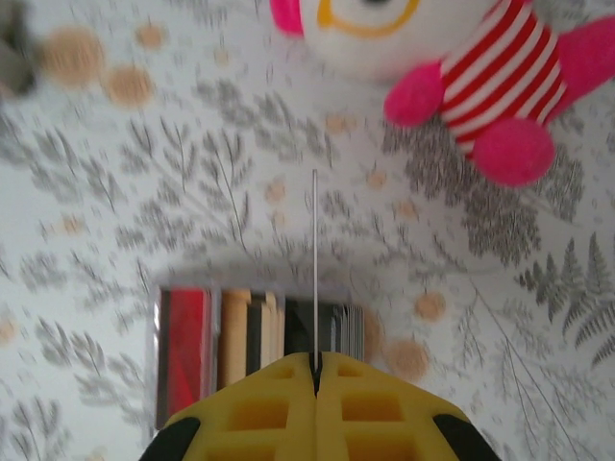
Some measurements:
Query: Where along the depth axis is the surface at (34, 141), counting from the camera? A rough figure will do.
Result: About 24cm from the camera.
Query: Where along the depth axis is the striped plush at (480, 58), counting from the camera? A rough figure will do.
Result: About 20cm from the camera.
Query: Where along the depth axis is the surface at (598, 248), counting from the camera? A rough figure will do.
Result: About 27cm from the camera.
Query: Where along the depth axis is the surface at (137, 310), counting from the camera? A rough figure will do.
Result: About 24cm from the camera.
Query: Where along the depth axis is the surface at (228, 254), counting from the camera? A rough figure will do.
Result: About 24cm from the camera.
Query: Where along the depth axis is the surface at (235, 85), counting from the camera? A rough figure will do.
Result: About 25cm from the camera.
